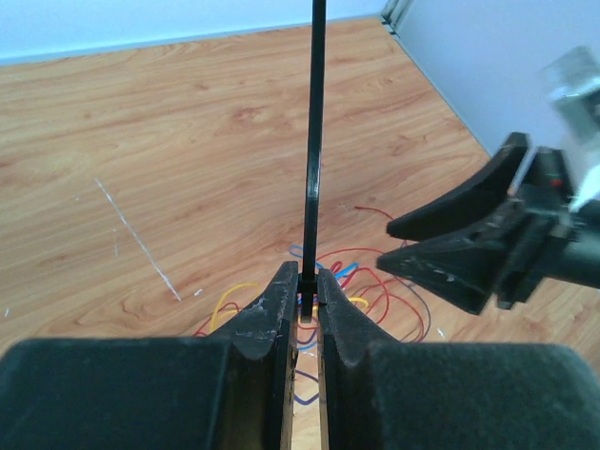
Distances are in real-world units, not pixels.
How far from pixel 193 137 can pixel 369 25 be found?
1.433 ft

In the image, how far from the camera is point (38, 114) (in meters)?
0.43

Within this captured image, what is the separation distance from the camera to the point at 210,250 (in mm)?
412

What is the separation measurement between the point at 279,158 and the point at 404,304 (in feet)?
0.81

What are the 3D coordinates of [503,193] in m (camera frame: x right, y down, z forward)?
(0.144, -0.022, 0.259)

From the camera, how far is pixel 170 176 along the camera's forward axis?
44.0 centimetres

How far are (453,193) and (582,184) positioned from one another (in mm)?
92

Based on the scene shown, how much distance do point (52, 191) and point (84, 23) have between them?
0.775 ft

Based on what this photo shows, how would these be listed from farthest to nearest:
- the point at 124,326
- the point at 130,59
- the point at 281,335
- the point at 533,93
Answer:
the point at 533,93
the point at 130,59
the point at 124,326
the point at 281,335

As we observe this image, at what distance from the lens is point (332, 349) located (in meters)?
0.07

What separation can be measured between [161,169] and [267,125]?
0.517 feet

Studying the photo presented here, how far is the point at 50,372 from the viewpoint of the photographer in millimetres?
32

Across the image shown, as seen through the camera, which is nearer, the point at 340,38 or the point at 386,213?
the point at 386,213

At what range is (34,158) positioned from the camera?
404 mm

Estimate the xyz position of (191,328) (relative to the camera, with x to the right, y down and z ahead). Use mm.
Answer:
(-107, 103, 370)

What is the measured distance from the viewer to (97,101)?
0.46 metres

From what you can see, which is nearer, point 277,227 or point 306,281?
point 306,281

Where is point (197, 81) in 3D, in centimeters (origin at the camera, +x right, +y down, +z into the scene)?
(-14.2, -19.9, 51.7)

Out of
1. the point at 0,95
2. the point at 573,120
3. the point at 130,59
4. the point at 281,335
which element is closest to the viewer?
the point at 281,335

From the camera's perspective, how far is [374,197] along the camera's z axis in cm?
51.2

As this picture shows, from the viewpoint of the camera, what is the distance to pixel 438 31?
0.70 meters

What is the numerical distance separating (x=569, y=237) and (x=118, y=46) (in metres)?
0.57

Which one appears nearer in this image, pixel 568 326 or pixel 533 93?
pixel 568 326
